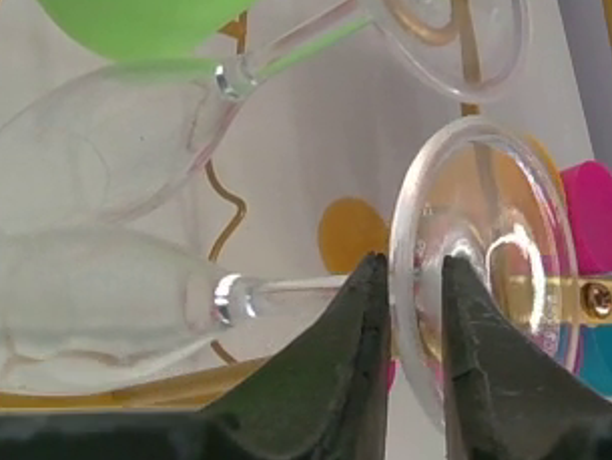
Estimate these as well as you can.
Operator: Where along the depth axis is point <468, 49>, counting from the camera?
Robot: Around 18.3 centimeters.
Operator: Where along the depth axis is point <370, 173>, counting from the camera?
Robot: Around 64.3 centimeters.
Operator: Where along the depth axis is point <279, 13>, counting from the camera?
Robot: Around 61.9 centimeters.
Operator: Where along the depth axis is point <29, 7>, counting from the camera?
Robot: Around 49.0 centimeters.
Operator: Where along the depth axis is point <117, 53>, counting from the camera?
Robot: Around 30.2 centimeters.
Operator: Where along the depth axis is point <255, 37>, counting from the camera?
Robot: Around 59.8 centimeters.
